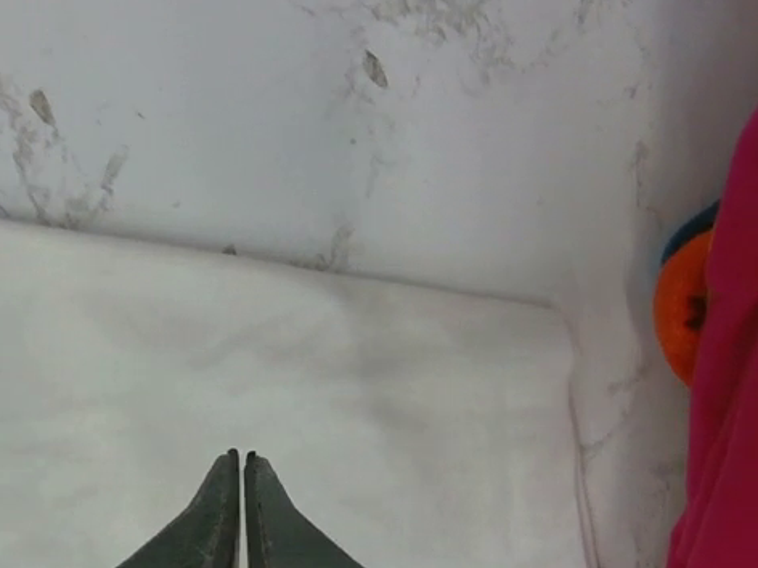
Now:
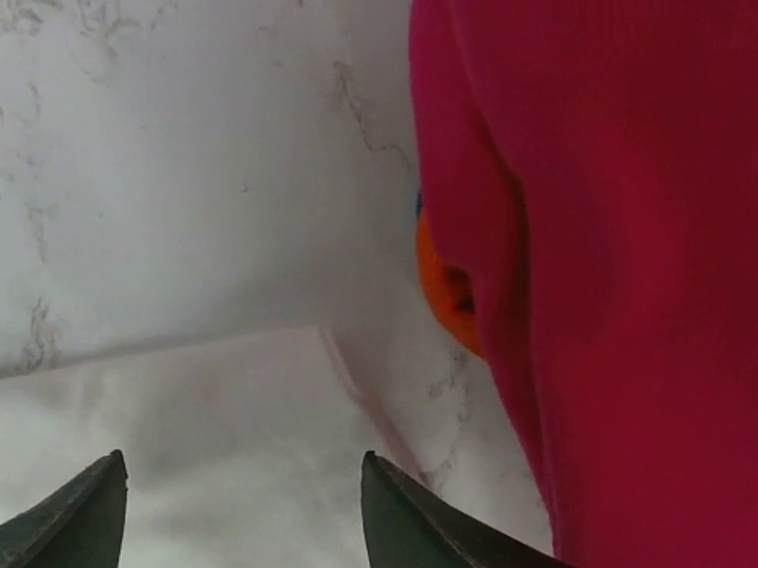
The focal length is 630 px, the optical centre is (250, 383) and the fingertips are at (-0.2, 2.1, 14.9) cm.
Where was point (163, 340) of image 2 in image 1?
[432, 283]
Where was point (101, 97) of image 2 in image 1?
[465, 103]
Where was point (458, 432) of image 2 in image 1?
[618, 423]
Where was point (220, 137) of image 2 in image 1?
[537, 161]
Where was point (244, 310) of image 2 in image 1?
[503, 283]
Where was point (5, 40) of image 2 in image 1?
[413, 41]
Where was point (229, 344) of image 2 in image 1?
[482, 303]
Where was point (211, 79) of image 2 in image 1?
[548, 121]
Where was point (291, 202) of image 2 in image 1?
[567, 222]
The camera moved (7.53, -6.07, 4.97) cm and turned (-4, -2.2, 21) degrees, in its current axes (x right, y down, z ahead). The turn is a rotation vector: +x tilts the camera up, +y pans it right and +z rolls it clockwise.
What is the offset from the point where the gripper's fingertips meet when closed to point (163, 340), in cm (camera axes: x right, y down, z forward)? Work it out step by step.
Same point in image 1: (432, 283)
Lens distortion: small
Without the rotation = (432, 283) rotated by (4, 2.2, -21) degrees = (404, 172)
Parallax in x = 404 − 163 = 241 px
Pixels from centre = 404 − 250 = 154 px
Depth = (focal length × move right − pixels from centre × move ahead) ÷ parallax = (630 × 7.53 − 154 × 4.97) ÷ 241 = (4743.9 − 765.38) ÷ 241 = 3978.52 ÷ 241 = 16.5 cm
Right of the camera = (x − centre x) × depth ÷ focal length = (163 − 250) × 16.5 ÷ 630 = -2.3 cm
Down from the camera = (y − centre y) × depth ÷ focal length = (340 − 383) × 16.5 ÷ 630 = -1.1 cm
From the fingertips = (right, down, depth) − fingertips = (-2.3, -1.1, 16.5) − (-0.2, 2.1, 14.9) = (-2.1, -3.2, 1.6) cm
Between the fingers? no
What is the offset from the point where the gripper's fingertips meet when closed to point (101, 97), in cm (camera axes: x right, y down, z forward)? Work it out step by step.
Same point in image 1: (465, 103)
Lens distortion: small
Without the rotation = (465, 103) rotated by (4, 2.2, -21) degrees = (371, -21)
Parallax in x = 371 − 101 = 270 px
Pixels from centre = 371 − 250 = 121 px
Depth = (focal length × move right − pixels from centre × move ahead) ÷ parallax = (630 × 7.53 − 121 × 4.97) ÷ 270 = (4743.9 − 601.37) ÷ 270 = 4142.53 ÷ 270 = 15.3 cm
Right of the camera = (x − centre x) × depth ÷ focal length = (101 − 250) × 15.3 ÷ 630 = -3.6 cm
Down from the camera = (y − centre y) × depth ÷ focal length = (97 − 383) × 15.3 ÷ 630 = -6.9 cm
From the fingertips = (right, down, depth) − fingertips = (-3.6, -6.9, 15.3) − (-0.2, 2.1, 14.9) = (-3.4, -9.0, 0.4) cm
Between the fingers? no
